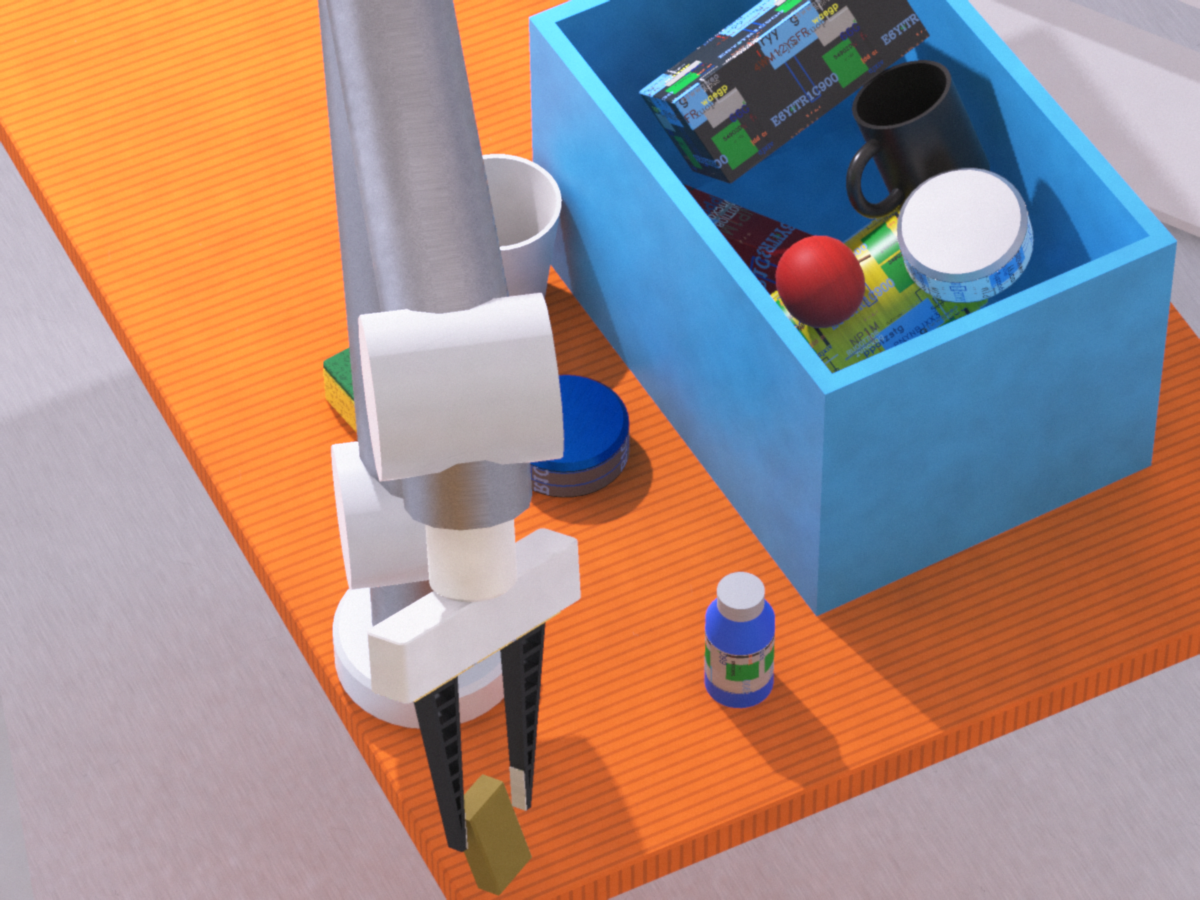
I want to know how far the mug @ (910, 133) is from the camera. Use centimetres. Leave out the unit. 328
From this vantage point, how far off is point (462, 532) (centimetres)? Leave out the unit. 280
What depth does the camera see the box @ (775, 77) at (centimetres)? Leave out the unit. 331
